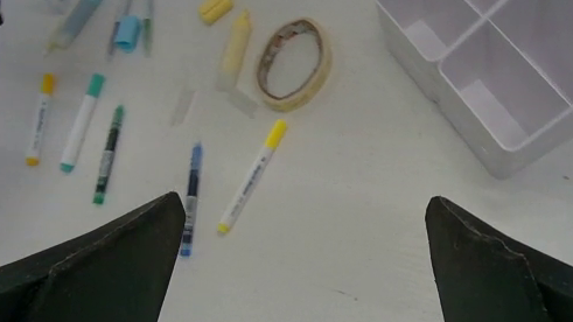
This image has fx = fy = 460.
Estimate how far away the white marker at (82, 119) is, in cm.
54.4
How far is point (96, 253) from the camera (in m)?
0.09
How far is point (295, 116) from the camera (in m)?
0.46
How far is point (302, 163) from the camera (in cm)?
44.2
